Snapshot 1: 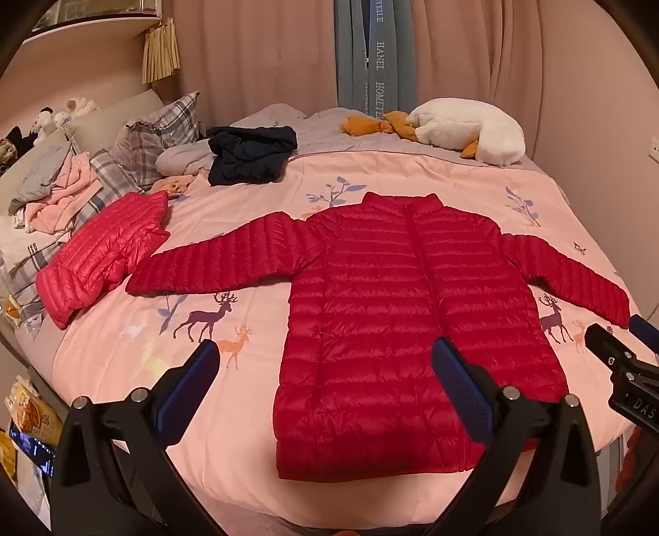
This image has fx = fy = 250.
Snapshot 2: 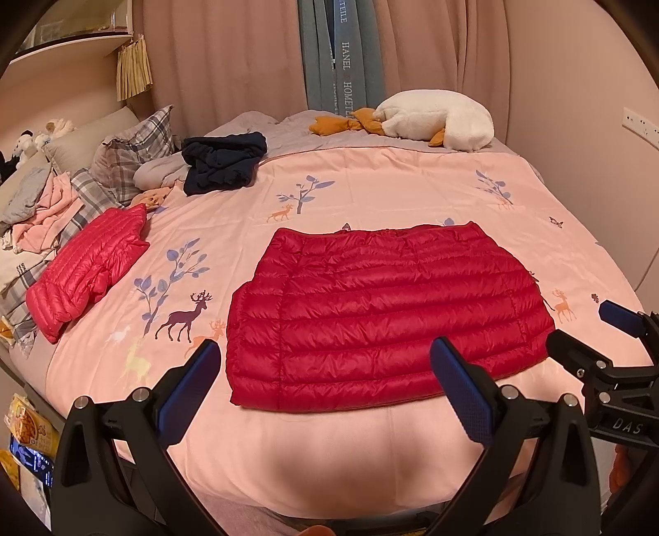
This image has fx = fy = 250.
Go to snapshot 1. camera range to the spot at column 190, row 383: 0.074 metres.
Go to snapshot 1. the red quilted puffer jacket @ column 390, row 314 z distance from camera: 0.341 metres.
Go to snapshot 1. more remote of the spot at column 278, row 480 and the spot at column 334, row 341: The spot at column 334, row 341.
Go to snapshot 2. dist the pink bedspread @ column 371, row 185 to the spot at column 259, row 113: 1.083 metres.
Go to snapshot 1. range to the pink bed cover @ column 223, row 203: 0.675 metres.
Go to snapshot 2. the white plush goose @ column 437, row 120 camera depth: 0.744 metres.
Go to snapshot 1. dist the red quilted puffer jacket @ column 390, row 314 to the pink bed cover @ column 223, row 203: 0.570 metres.
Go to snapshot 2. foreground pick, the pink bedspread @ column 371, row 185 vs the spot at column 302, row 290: The spot at column 302, row 290.
